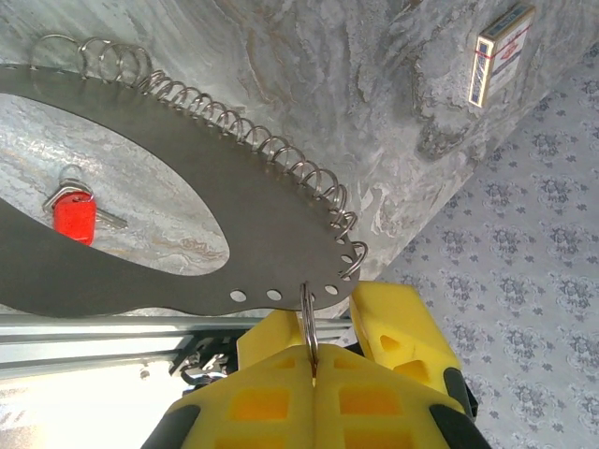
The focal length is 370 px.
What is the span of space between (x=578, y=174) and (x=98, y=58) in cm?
69.7

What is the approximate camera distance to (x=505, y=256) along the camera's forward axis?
621mm

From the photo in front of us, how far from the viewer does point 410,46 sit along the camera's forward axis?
307 millimetres

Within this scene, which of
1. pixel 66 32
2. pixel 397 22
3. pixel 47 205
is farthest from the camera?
pixel 397 22

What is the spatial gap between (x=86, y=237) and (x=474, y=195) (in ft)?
2.06

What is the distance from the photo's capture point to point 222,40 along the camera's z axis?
0.684ft

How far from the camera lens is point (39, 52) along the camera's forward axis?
16.3cm

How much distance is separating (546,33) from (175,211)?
47.7 centimetres

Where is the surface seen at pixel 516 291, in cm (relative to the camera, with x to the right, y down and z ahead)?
(35.1, 11.0, 60.3)

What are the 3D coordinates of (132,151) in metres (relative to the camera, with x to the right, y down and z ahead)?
(-0.103, -0.045, 0.220)

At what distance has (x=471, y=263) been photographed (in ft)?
2.12

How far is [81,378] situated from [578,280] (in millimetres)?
676

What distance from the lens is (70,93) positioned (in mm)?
177

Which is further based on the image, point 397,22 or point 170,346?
point 170,346

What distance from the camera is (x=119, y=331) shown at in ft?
1.06

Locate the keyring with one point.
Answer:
[308,327]

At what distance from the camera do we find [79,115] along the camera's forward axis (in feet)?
0.62

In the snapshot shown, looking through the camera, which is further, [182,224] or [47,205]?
[182,224]
